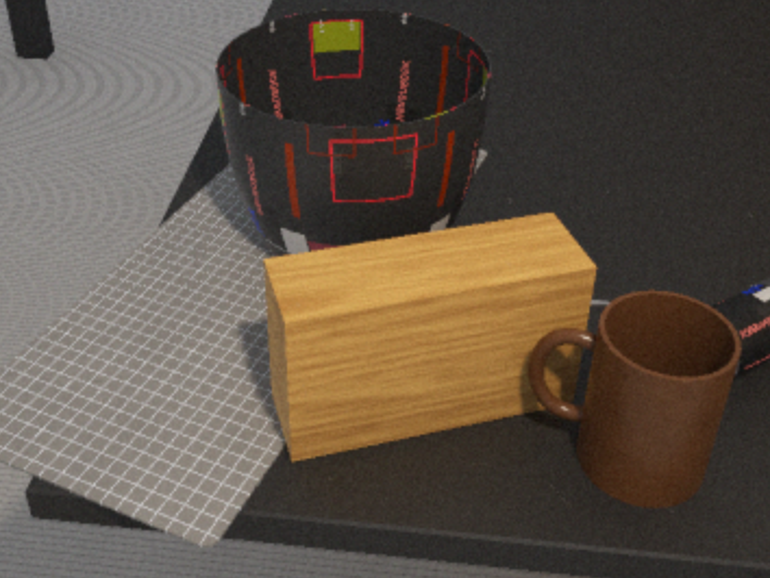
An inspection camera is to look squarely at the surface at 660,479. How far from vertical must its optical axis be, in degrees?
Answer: 90°
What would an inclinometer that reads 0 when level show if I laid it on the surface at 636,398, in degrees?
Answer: 90°
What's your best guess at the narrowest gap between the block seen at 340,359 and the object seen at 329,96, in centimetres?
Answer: 7.4 centimetres
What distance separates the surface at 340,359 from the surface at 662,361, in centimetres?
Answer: 20.3 centimetres
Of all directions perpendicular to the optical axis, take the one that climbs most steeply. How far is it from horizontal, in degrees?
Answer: 52°
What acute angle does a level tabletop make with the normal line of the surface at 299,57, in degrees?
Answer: 3°
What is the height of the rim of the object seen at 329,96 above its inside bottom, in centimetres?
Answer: 14.6 centimetres
